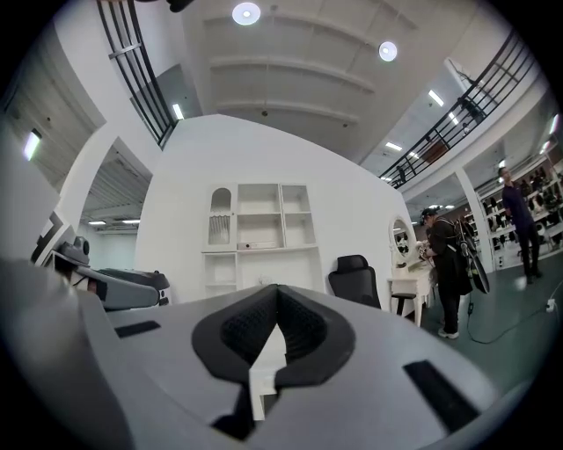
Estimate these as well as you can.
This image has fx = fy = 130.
Q1. Tell me if point (x=265, y=278) is farther away than point (x=312, y=129). (Y/N)
A1. N

Q2. Are the camera and point (x=297, y=213) separated by more than 7 feet? (Y/N)
A2. N

Q3. point (x=251, y=234) or point (x=223, y=163) nearer to camera
A3. Point (x=251, y=234)

